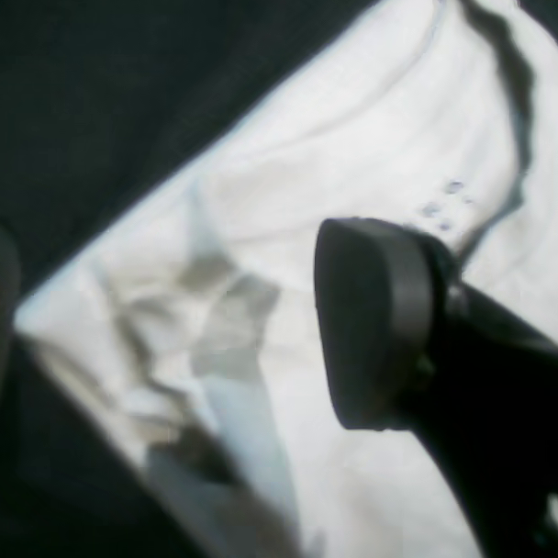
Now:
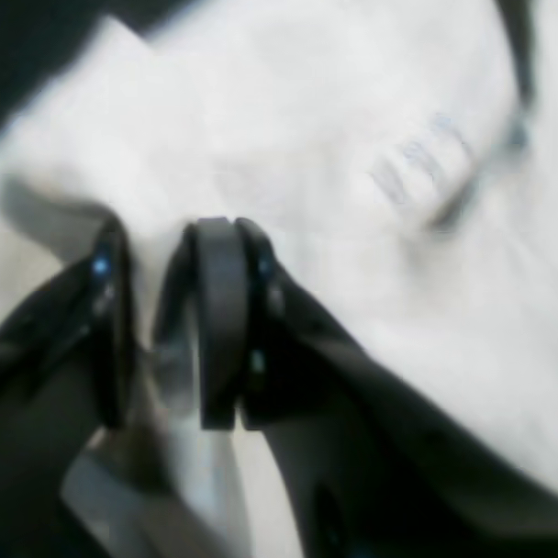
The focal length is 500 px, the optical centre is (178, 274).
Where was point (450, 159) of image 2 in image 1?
[461, 198]
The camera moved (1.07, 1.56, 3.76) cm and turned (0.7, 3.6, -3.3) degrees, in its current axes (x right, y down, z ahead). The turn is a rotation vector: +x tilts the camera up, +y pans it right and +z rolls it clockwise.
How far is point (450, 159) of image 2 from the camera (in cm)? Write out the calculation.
In image 1: (461, 198)
Lens distortion: small
Corrected for the turn = (461, 198) rotated by (-0.7, -3.6, 3.3) degrees = (424, 222)
Parallax in y = 222 − 159 = 63 px
Pixels from centre = 222 − 274 = -52 px
Depth = (focal length × move down − pixels from centre × move ahead) ÷ parallax = (500 × 1.56 − (-52) × 3.76) ÷ 63 = (780 − (-195.52)) ÷ 63 = 975.52 ÷ 63 = 15.5 cm
